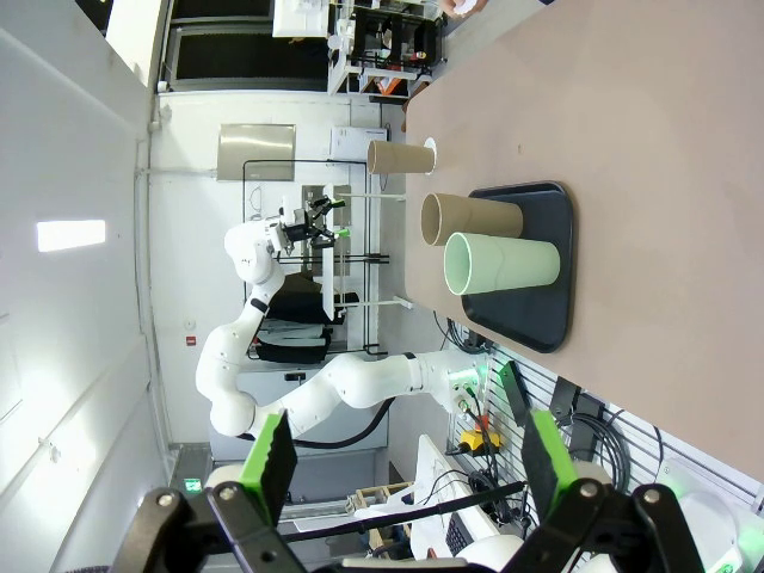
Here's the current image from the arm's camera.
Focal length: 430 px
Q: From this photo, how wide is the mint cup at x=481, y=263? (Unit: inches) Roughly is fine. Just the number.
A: 3
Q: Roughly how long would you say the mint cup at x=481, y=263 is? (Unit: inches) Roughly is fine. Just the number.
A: 7
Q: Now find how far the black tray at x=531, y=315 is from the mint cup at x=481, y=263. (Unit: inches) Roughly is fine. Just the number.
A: 8
